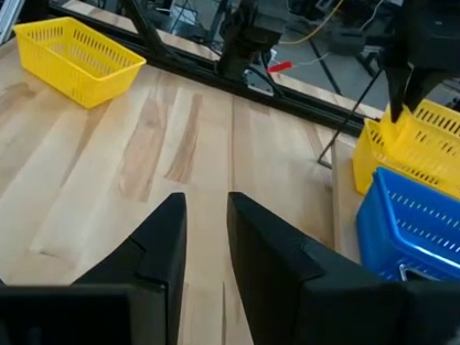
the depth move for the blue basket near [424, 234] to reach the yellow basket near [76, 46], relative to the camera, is farther
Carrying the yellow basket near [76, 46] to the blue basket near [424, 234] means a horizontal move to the right in the frame.
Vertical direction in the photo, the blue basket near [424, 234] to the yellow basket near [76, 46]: up.
